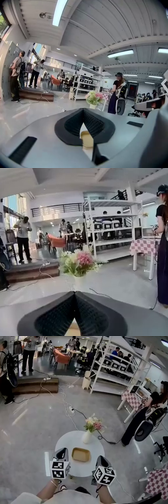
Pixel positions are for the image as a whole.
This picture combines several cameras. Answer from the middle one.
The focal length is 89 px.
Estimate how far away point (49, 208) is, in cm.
523.0
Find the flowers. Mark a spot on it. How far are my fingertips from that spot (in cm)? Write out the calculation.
Where the fingertips would meet: at (70, 291), depth ≈ 10.7 cm
Flowers: at (76, 261), depth ≈ 34.1 cm
Ahead = object depth - fingertip depth = 34.1 - 10.7 = 23.4 cm
Right of the fingertips ≈ 0.7 cm
Down from the fingertips ≈ -0.4 cm
Total distance = √(ahead² + right² + down²) = √(23.4² + 0.7² + (-0.4)²) = 23.4 cm
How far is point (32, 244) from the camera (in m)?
5.678
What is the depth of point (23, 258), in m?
3.114
